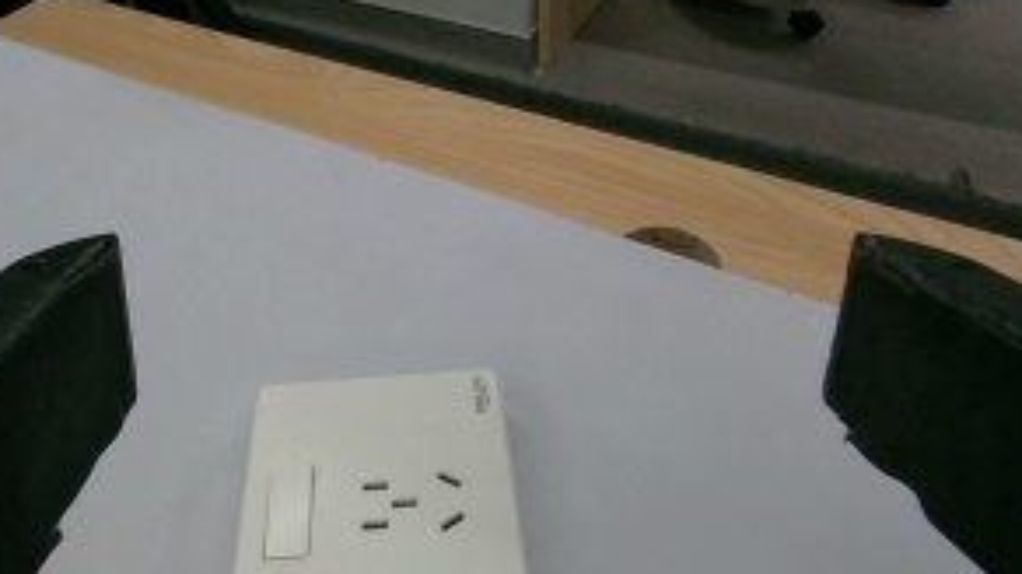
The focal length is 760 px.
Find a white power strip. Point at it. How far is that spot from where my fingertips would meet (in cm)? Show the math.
Where the fingertips would meet: at (468, 257), depth ~ 11.2 cm
White power strip: at (379, 537), depth ~ 22.5 cm
Ahead = object depth - fingertip depth = 22.5 - 11.2 = 11.3 cm
Right of the fingertips ~ -1.7 cm
Down from the fingertips ~ 8.9 cm
Total distance = sqrt(ahead**2 + right**2 + down**2) = sqrt(11.3**2 + (-1.7)**2 + 8.9**2) = 14.5 cm
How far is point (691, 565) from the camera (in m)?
0.234
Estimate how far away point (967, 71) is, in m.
1.483
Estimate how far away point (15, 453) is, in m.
0.069
